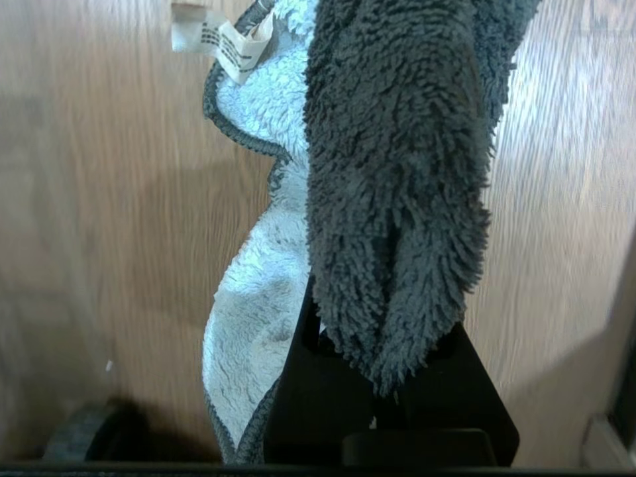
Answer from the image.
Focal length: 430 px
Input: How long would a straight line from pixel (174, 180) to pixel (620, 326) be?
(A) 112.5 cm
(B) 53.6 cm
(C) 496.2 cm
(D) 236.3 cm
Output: (B)
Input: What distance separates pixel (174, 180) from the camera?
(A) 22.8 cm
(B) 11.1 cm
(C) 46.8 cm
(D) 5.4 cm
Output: (C)
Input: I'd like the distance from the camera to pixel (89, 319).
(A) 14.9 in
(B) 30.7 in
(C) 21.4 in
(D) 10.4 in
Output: (C)
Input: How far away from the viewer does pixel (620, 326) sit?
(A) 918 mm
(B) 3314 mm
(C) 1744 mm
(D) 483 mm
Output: (D)
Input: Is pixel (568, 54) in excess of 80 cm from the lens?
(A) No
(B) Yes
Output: (A)
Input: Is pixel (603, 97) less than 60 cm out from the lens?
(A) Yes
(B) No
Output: (A)
